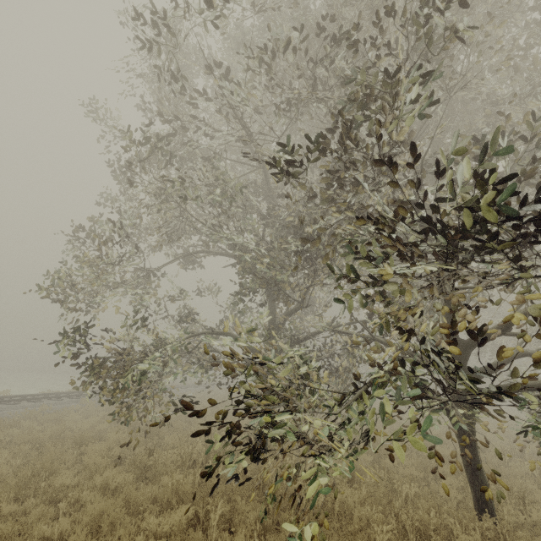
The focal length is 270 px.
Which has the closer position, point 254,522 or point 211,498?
point 254,522

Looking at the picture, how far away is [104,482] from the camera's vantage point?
245 inches

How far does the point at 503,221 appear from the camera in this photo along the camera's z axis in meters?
2.22

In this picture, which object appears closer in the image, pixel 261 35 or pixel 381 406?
pixel 381 406

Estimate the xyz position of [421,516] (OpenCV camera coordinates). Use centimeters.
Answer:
(285, 466, 512)

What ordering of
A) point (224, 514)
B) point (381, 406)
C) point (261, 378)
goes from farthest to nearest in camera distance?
point (224, 514) > point (261, 378) > point (381, 406)

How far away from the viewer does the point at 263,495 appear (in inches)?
245

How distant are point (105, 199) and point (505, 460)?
18604 mm

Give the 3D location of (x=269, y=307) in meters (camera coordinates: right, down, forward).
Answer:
(-0.05, 1.45, 10.67)

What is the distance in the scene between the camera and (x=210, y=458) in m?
8.23

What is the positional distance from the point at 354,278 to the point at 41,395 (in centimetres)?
2229

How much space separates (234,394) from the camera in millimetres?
29250

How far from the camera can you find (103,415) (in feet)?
43.3

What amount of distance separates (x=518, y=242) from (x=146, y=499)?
8.02 metres

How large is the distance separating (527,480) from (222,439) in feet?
34.3

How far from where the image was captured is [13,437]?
9672 mm

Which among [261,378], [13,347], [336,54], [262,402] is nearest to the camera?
[262,402]

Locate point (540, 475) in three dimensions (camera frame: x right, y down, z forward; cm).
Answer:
(852, 647, 853)

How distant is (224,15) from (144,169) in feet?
12.3

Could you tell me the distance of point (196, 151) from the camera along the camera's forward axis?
973cm

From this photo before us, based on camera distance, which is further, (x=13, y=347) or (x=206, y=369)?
(x=13, y=347)
